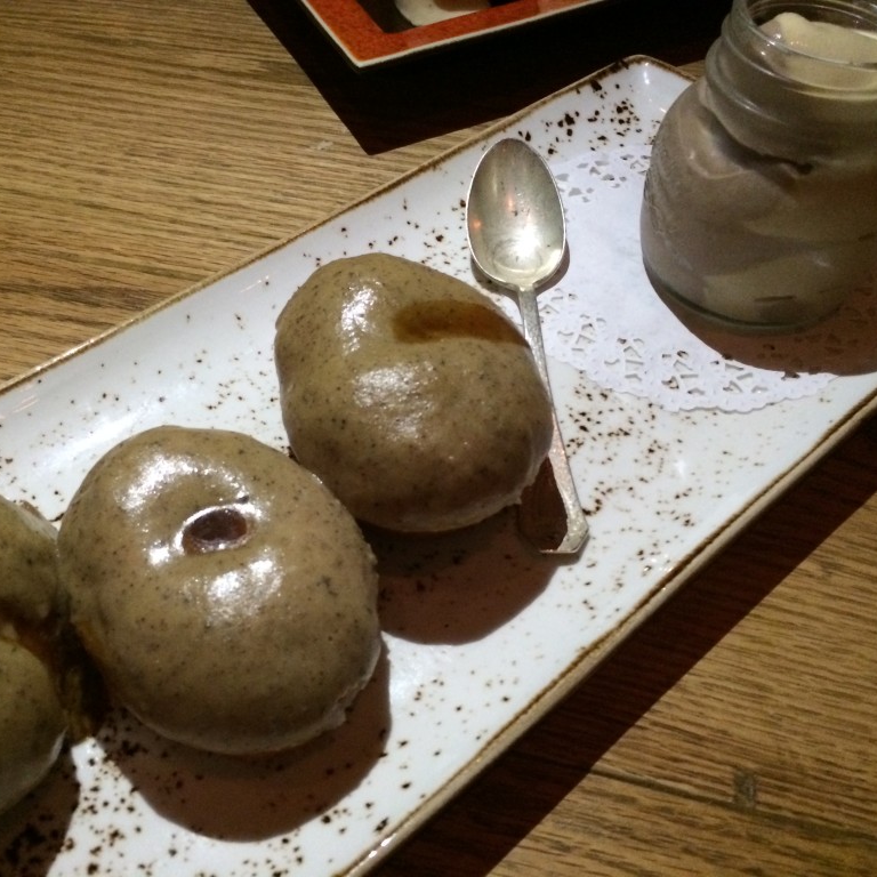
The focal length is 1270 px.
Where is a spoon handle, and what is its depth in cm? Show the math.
Position in the image: (556, 457)
Edge pixels: (528, 287), (563, 553)
Size in pixels = √((563 − 528)² + (553 − 287)²) = 268 px
Actual size ≈ 7.4 cm
Distance = focal length × actual size / size in pixels = 1270 × 7.4 / 268 = 35.1 cm
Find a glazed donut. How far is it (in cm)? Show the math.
Position in the image: (220, 590)
Edge pixels: (103, 455), (335, 724)
Size in pixels = √((335 − 103)² + (724 − 455)²) = 355 px
Actual size ≈ 8.2 cm
Distance = focal length × actual size / size in pixels = 1270 × 8.2 / 355 = 29.3 cm
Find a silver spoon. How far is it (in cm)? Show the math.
Position in the image: (523, 268)
Edge pixels: (506, 142), (562, 552)
Size in pixels = √((562 − 506)² + (552 − 142)²) = 414 px
Actual size ≈ 13.4 cm
Distance = focal length × actual size / size in pixels = 1270 × 13.4 / 414 = 41.1 cm
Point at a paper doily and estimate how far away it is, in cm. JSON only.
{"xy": [693, 353], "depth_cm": 38.7}
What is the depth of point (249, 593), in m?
0.291
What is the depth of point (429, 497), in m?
0.319
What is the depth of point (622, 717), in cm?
32.4
